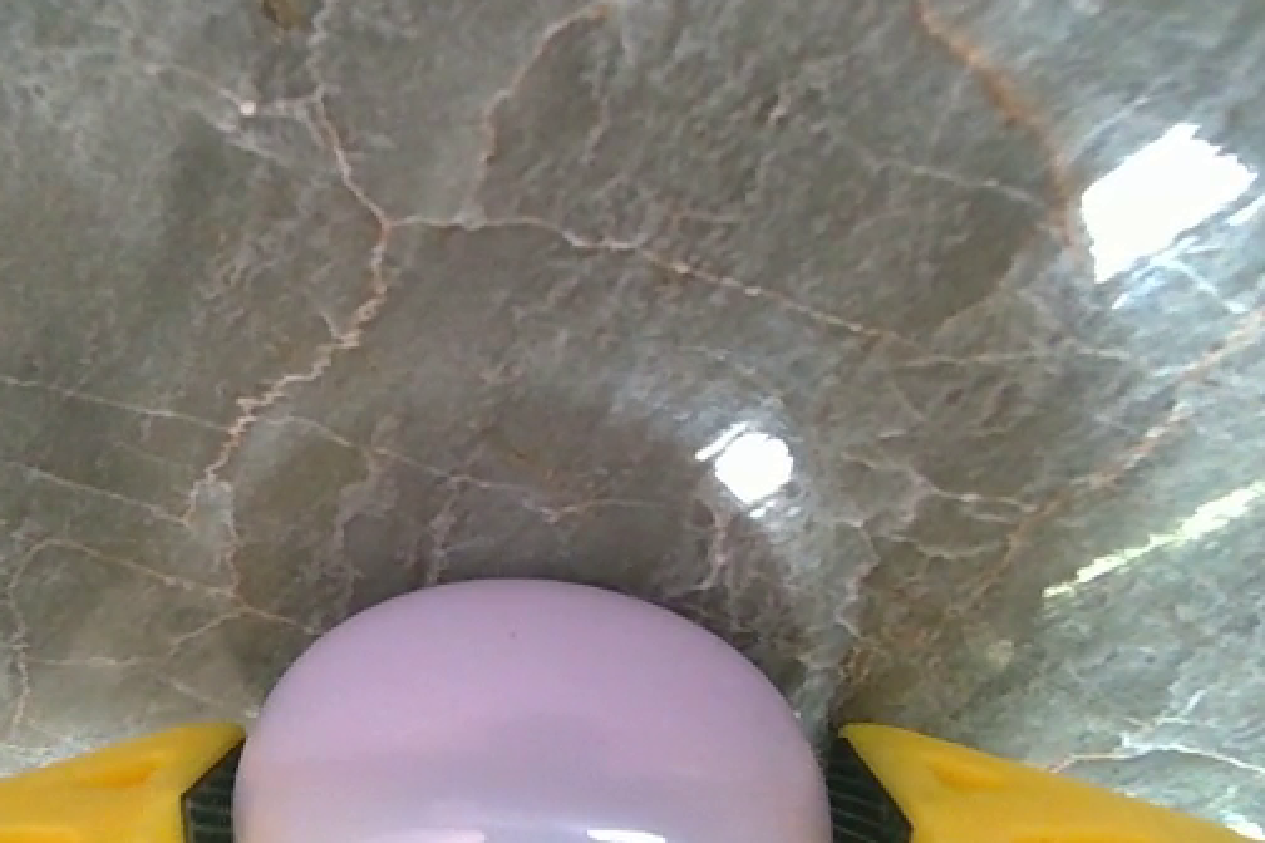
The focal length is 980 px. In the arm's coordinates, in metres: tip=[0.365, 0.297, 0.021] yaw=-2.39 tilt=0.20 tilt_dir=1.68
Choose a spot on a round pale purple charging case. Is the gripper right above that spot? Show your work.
Round pale purple charging case: pixel (533, 796)
Where the gripper would land: (541, 767)
Gap right in the image ~ 0.002 m
Gap up in the image ~ 0.018 m, ignoring height (the point only appears below the landing spot because of the viewpoint)
Image right, in the arm's axes = (cos(yaw), sin(yaw)) = (cos(-2.39), sin(-2.39)) = (-0.731, -0.683)
Image up, in the arm's axes = (-sin(yaw), cos(yaw)) = (0.683, -0.731)
Move = gap right * image right + gap up * image up = 0.002 * (-0.731, -0.683) + 0.018 * (0.683, -0.731) = (0.011, -0.015) m
Target = tip + move = (0.365, 0.297) + (0.011, -0.015) = (0.376, 0.282) m
Distance to move = sqrt(0.011**2 + (-0.015)**2) = 0.019 m
Lined up (within 0.02 m)? 0.019 < 0.02, so yes
